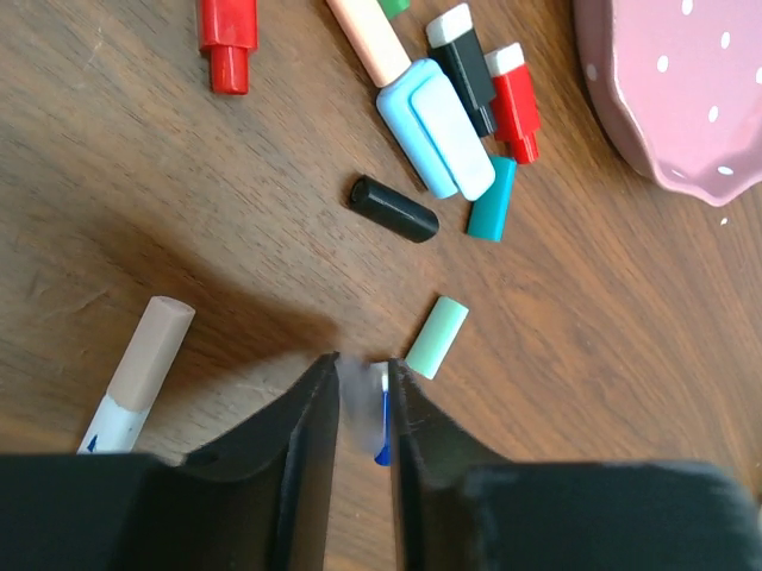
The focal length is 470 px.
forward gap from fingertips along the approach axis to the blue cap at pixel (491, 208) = 2.1 in.
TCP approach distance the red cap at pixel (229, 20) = 1.7 in.
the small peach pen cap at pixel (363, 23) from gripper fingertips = 4.0 in.
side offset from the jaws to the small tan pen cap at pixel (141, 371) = Left by 2.3 in.
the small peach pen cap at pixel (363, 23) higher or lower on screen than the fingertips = Higher.
